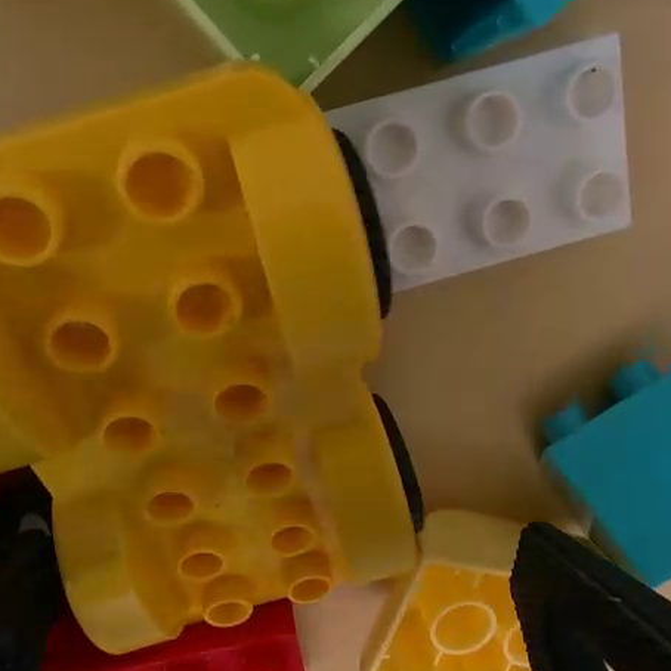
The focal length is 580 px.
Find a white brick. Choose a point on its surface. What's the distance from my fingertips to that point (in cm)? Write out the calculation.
Where the fingertips would meet: at (287, 559), depth ≈ 9.5 cm
White brick: at (501, 158), depth ≈ 9.6 cm
Forward = object depth − fingertip depth = 9.6 − 9.5 = 0.1 cm
Right of the fingertips ≈ 3.6 cm
Down from the fingertips ≈ -6.7 cm
Distance = √(forward² + right² + down²) = √(0.1² + 3.6² + (-6.7)²) = 7.6 cm
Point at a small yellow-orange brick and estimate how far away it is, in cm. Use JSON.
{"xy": [450, 627], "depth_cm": 11.3}
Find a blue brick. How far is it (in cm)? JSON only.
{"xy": [656, 470], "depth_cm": 10.7}
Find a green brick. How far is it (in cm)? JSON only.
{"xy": [287, 18], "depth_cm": 7.8}
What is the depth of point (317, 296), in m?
0.066
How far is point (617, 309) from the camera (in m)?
0.118
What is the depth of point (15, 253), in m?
0.065
